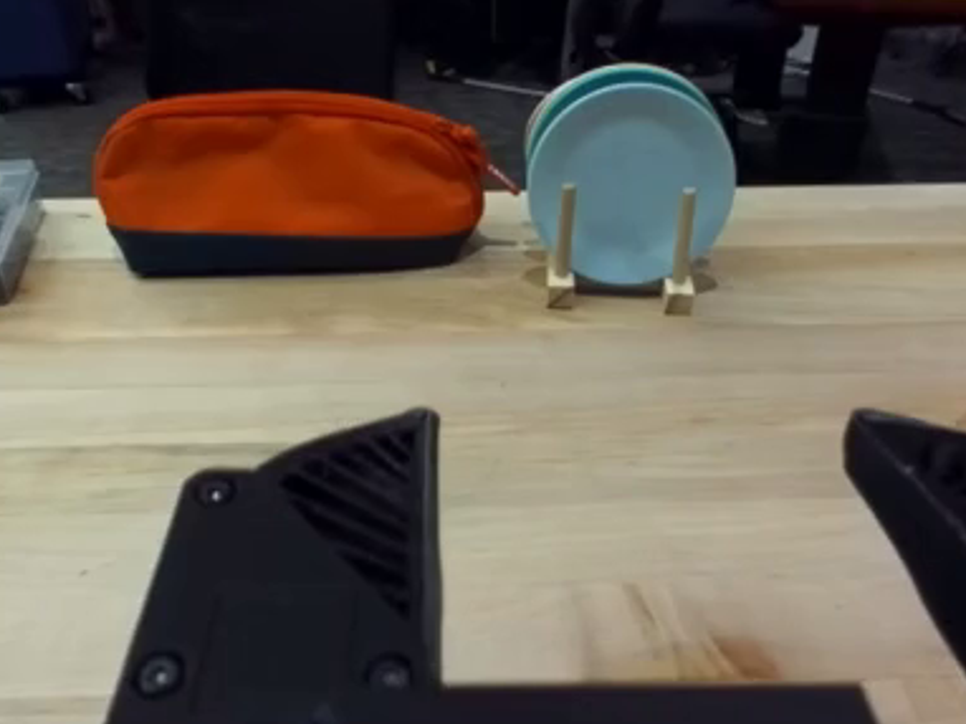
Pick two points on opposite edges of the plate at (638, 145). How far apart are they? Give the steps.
Physical size ~ 11.4 cm
Opposite edges: (537, 230), (725, 136)
Size in the image = sqrt((725 - 537)**2 + (230 - 136)**2) = 210 px
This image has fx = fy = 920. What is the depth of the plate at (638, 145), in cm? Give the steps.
Distance from the camera = focal length * physical size / size in the image = 920 * 11.4 / 210 = 49.9 cm
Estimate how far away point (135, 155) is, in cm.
55.6
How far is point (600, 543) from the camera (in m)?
0.394
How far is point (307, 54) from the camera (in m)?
1.455
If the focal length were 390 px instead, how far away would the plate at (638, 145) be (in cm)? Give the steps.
Distance from the camera = focal length * physical size / size in the image = 390 * 11.4 / 210 = 21.2 cm
